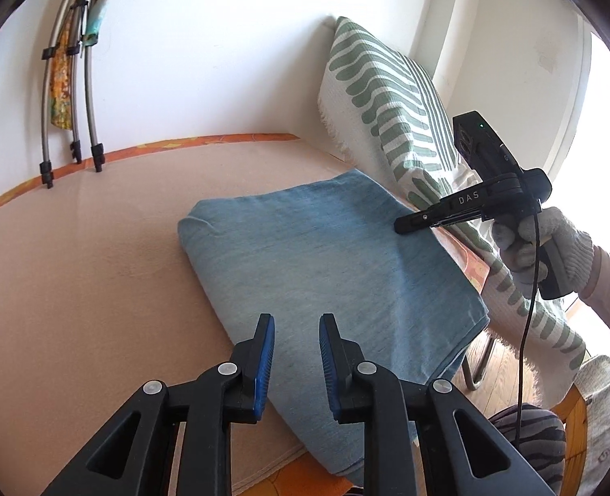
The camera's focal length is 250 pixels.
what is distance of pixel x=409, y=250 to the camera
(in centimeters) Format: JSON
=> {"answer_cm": 22.5}
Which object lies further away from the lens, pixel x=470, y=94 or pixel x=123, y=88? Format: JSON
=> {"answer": "pixel x=470, y=94"}
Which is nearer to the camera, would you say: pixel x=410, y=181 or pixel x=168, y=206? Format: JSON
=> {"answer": "pixel x=168, y=206"}
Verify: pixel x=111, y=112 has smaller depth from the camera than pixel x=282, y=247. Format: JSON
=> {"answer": false}
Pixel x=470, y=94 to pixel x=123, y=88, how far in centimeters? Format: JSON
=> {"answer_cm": 134.7}
